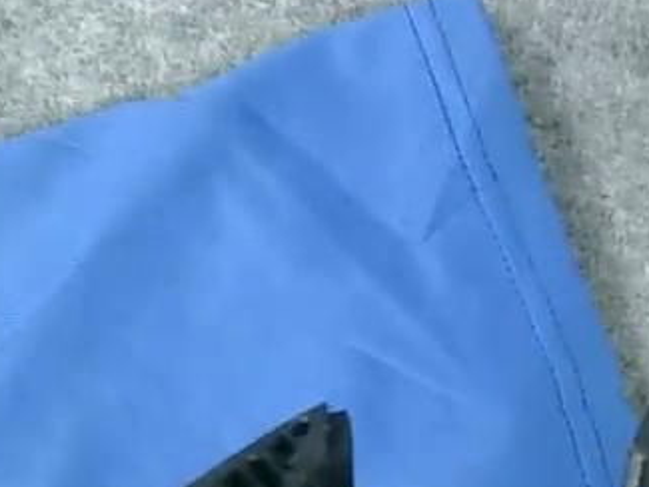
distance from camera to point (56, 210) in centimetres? 22.1
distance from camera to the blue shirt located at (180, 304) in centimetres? 21.8
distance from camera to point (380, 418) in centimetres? 21.4
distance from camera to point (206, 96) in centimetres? 22.0
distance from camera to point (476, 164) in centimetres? 21.5
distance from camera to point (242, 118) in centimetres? 21.9
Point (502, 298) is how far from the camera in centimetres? 21.4
